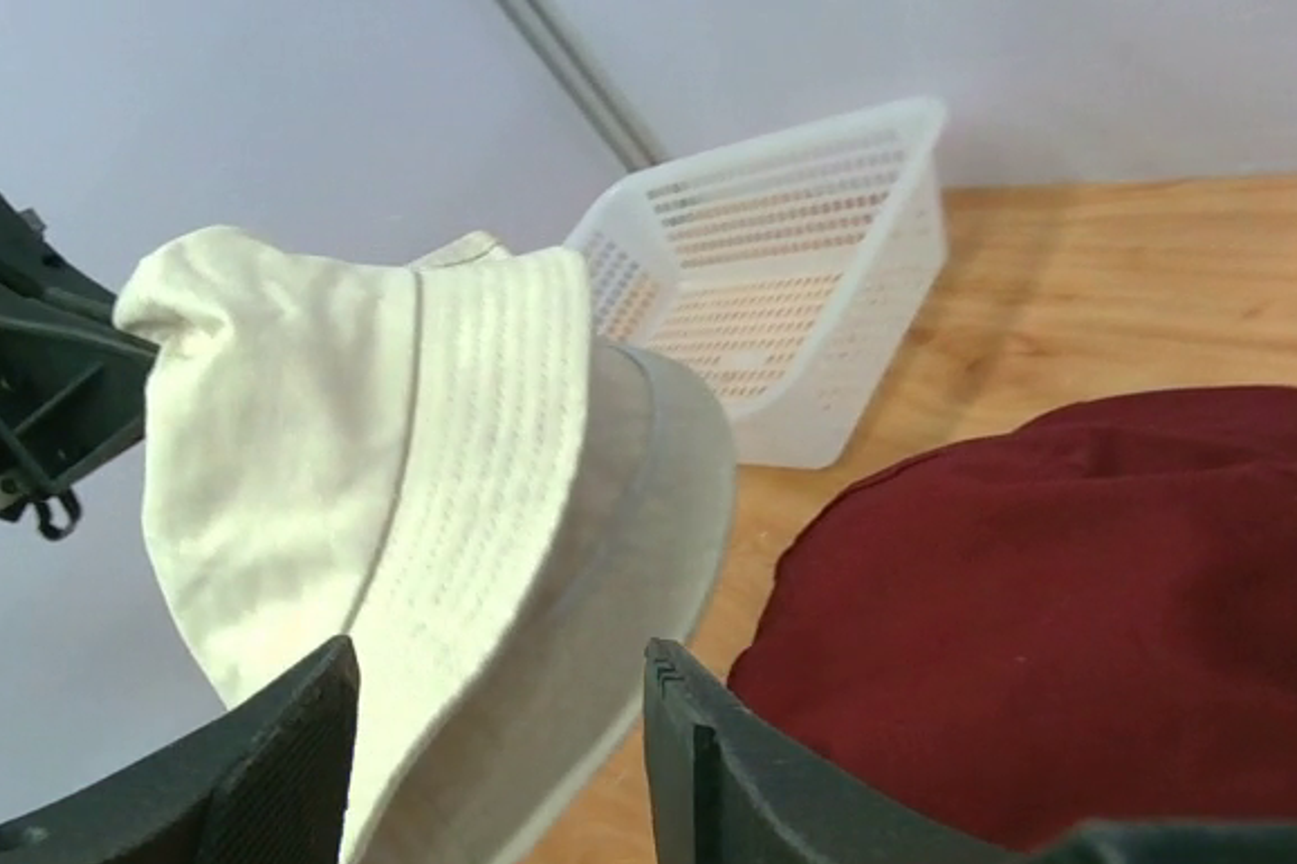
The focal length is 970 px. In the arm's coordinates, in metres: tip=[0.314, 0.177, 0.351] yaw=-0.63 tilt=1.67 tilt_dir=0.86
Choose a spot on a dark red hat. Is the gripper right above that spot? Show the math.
Dark red hat: at (1143, 611)
Spot straight below the gripper: below the image
Gap right in the image ≈ 0.084 m
Gap up in the image ≈ 0.022 m
Image right, in the arm's axes = (cos(yaw), sin(yaw)) = (cos(-0.63), sin(-0.63)) = (0.808, -0.589)
Image up, in the arm's axes = (-sin(yaw), cos(yaw)) = (0.589, 0.808)
Move = gap right * image right + gap up * image up = 0.084 * (0.808, -0.589) + 0.022 * (0.589, 0.808) = (0.081, -0.032) m
Goal = tip + move = (0.314, 0.177) + (0.081, -0.032) = (0.395, 0.145) m
Distance to move = sqrt(0.081^2 + (-0.032)^2) = 0.087 m
Lined up (within 0.02 m)? 0.087 >= 0.02, so no
